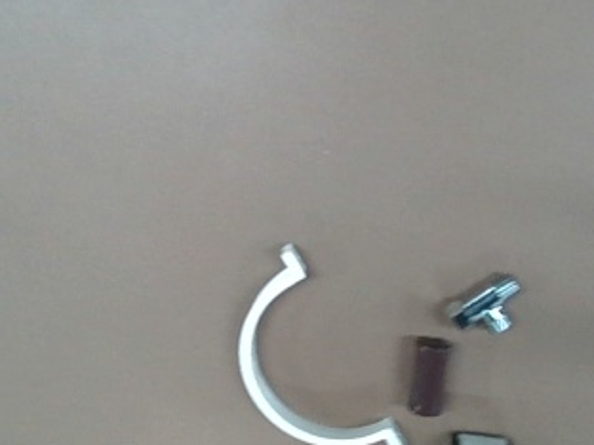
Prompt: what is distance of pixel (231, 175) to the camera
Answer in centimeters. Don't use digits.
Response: Sixty-two centimetres

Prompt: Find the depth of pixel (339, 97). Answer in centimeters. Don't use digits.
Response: Fifty-nine centimetres

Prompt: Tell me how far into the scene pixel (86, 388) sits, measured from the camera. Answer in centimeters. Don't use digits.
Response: Sixty-six centimetres

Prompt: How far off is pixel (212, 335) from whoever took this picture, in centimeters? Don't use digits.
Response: Sixty-four centimetres

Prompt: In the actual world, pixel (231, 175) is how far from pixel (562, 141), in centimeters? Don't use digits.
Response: Twenty-seven centimetres

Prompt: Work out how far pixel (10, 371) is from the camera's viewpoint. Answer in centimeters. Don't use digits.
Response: Sixty-seven centimetres

